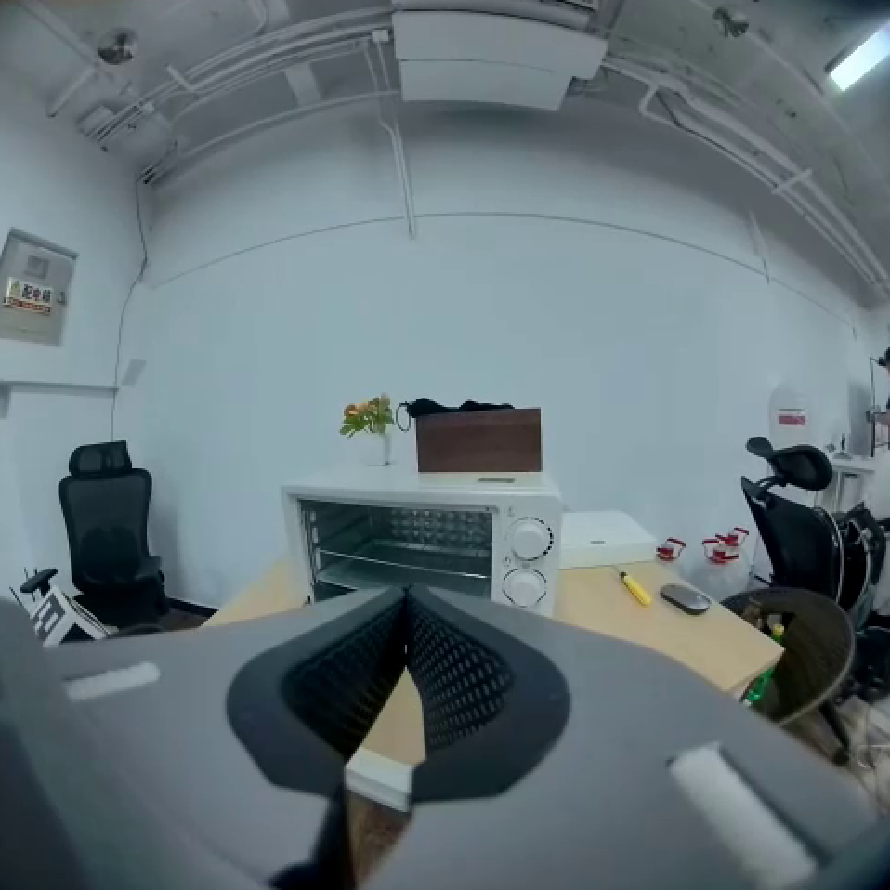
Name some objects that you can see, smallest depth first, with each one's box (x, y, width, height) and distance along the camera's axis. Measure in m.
- brown wooden box: [414, 409, 129, 63]; 0.431 m
- white toaster oven: [284, 466, 279, 149]; 0.574 m
- potted flower plant: [340, 394, 52, 72]; 0.582 m
- white box: [559, 511, 97, 58]; 0.611 m

